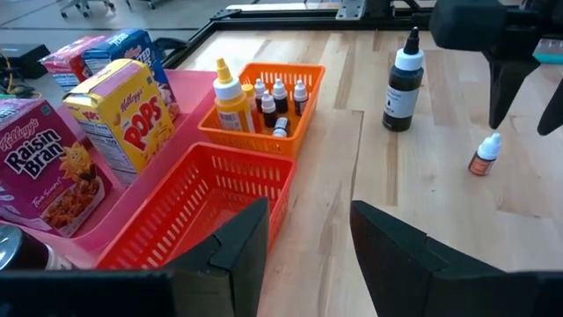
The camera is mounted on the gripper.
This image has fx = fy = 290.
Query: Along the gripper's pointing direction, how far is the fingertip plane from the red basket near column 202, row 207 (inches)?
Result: 6.7 inches
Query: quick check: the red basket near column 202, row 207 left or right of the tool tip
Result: left
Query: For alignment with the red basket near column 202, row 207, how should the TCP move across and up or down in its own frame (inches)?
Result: left by 3.8 inches, down by 3.6 inches
